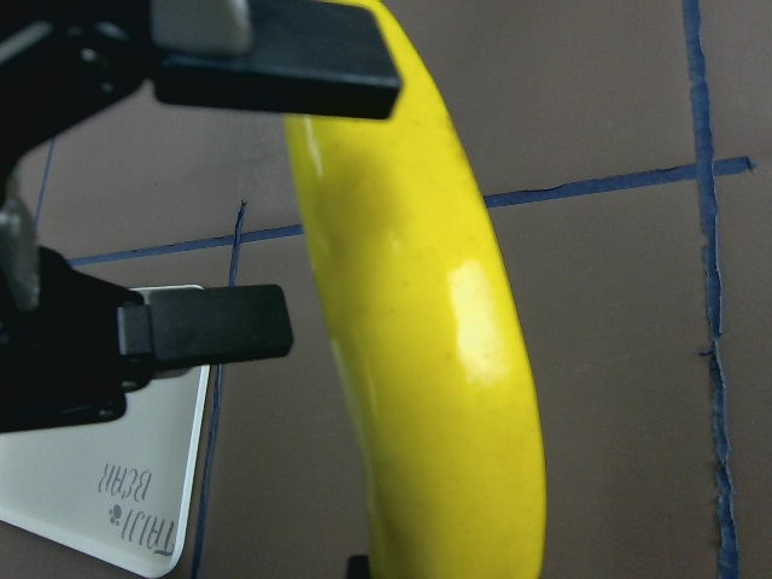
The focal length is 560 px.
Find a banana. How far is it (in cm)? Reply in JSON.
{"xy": [408, 268], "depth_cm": 11.2}
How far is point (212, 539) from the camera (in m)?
0.480
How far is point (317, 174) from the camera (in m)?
0.123
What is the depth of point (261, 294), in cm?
18.2
